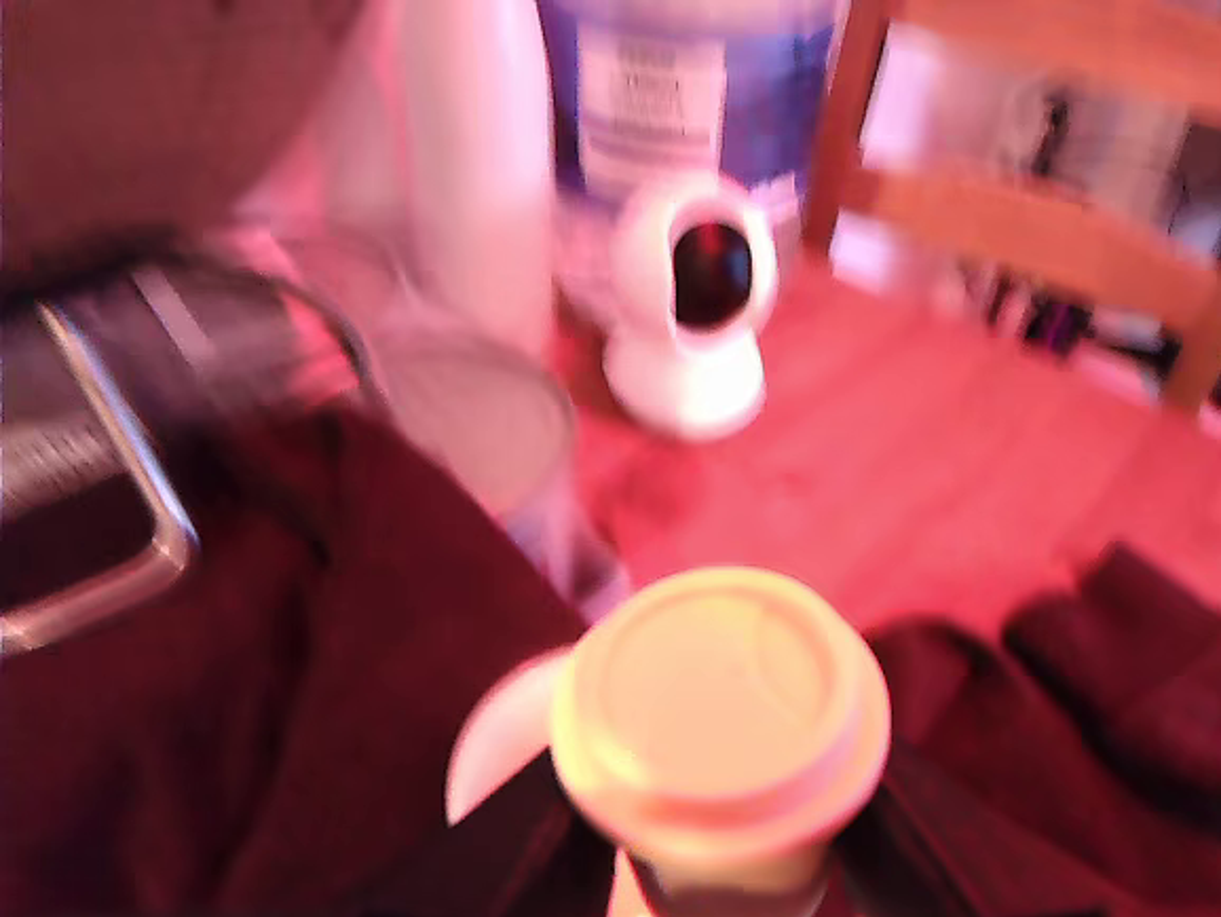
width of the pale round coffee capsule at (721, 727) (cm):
3.3
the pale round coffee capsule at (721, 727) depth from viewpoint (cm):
9.2
